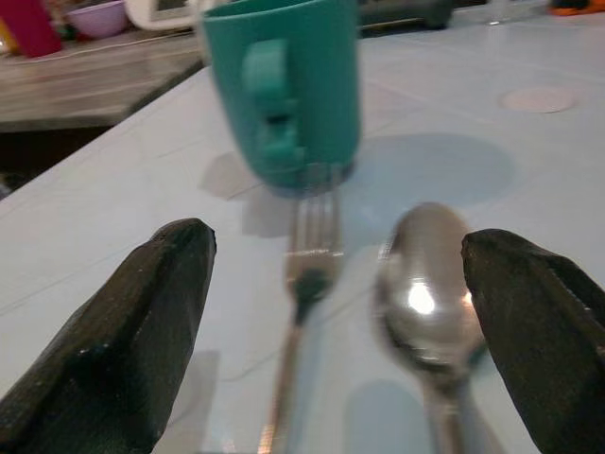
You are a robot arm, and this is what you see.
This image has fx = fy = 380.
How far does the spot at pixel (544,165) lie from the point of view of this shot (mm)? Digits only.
202
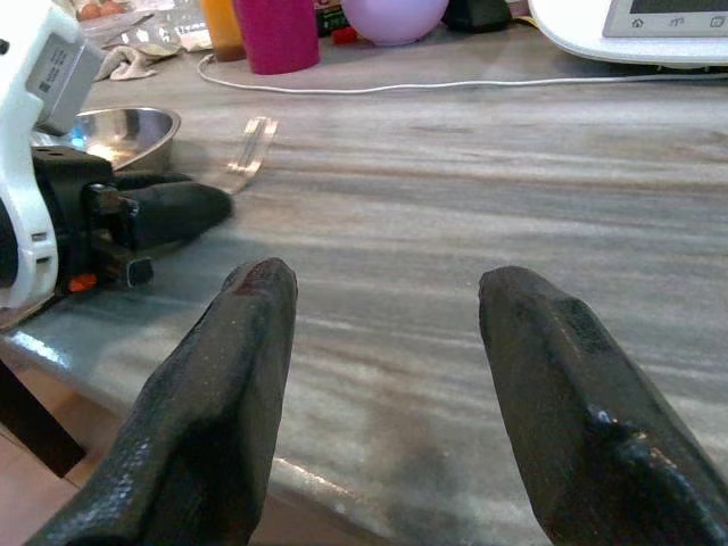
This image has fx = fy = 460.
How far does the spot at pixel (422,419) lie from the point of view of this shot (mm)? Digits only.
137
